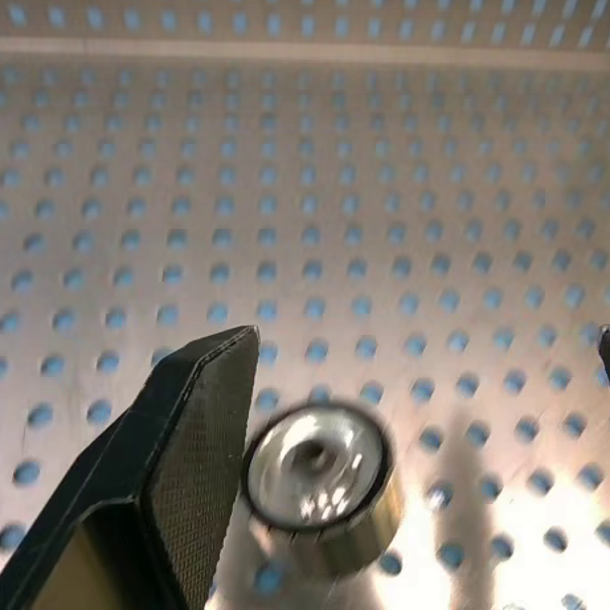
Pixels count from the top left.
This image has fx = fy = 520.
(1) distance camera the roller near x=322, y=490
Use centimeters.
Solution: roughly 10.5 cm
(2) How wide is the roller near x=322, y=490, so I know how far to open the claw? Use centimeters.
Solution: roughly 3.8 cm
